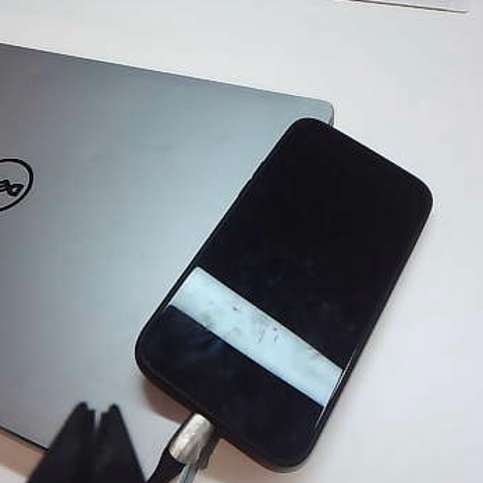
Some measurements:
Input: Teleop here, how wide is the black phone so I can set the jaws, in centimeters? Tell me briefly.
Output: The width across the black phone works out to 8.0 centimeters.
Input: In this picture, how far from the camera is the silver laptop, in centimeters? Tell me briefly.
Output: The z-distance from the camera to the silver laptop is 33.7 centimeters.
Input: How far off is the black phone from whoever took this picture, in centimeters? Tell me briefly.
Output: In this image, the depth of the black phone is roughly 28.3 centimeters.
